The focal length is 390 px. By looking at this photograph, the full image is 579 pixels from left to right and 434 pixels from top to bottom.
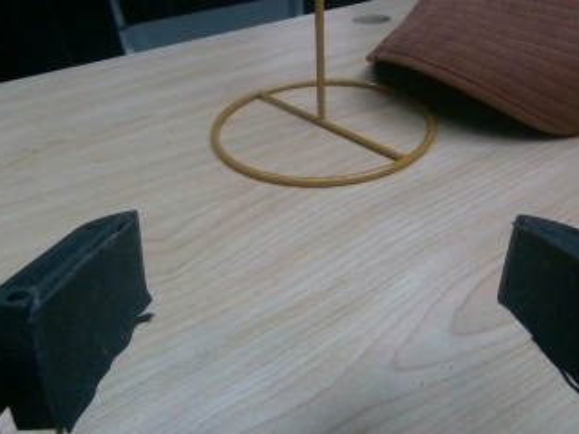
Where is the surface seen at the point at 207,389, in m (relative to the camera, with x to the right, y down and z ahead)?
(-0.030, 0.062, 0.140)

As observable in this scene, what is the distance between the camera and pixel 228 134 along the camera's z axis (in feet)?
0.956

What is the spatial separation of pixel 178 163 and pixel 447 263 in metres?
0.180

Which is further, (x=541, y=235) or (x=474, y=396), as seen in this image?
(x=474, y=396)

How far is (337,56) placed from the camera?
0.410 metres

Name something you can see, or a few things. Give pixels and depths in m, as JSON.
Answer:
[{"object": "hat brim", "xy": [536, 55], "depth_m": 0.251}]

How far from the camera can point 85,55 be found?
1487 mm

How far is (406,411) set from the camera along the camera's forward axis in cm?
12.9

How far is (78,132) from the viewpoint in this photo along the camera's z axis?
315 millimetres

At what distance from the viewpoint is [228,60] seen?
0.427 m

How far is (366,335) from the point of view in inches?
6.01

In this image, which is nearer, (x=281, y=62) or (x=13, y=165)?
(x=13, y=165)

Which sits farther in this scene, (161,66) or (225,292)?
(161,66)

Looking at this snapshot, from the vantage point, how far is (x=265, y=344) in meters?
0.153

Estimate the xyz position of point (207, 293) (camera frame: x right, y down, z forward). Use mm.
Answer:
(-37, 34, 175)

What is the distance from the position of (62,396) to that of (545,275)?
93 millimetres

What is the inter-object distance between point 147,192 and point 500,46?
24.6cm

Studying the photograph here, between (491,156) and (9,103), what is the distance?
428 mm
